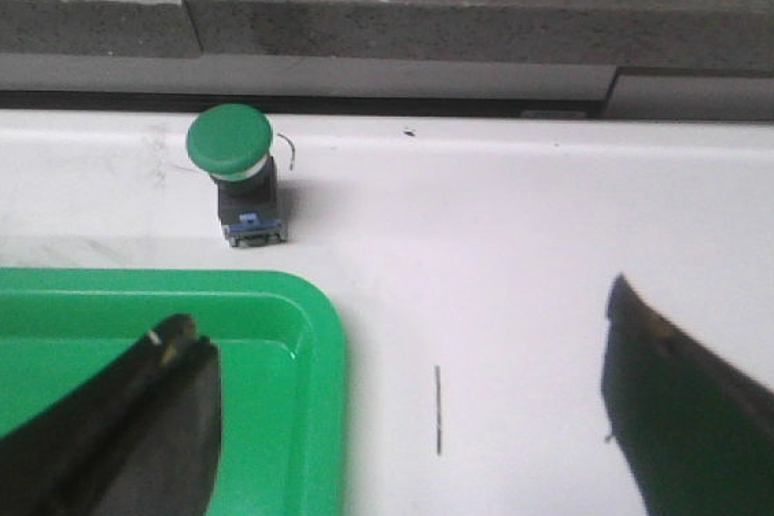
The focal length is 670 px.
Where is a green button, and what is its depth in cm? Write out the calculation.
Position in the image: (229, 137)
Opposite edges: (191, 157), (266, 120)
Span in the image = √((266 − 191)² + (157 − 120)²) = 84 px
Actual span ≈ 3.7 cm
Distance = focal length × actual span / span in the image = 670 × 3.7 / 84 = 29.5 cm
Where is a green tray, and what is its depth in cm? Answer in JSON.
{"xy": [37, 330], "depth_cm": 31.5}
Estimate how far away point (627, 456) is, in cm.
10.6
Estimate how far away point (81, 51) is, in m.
0.354
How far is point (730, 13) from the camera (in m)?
0.324
